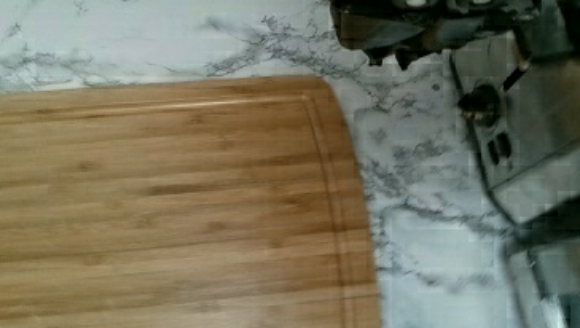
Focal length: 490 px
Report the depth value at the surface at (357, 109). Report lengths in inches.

15.5in

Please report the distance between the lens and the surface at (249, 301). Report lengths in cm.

32.9cm

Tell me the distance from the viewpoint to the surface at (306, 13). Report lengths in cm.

41.9cm

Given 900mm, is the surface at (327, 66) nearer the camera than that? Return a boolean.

true

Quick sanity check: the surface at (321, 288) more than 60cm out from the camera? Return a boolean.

false

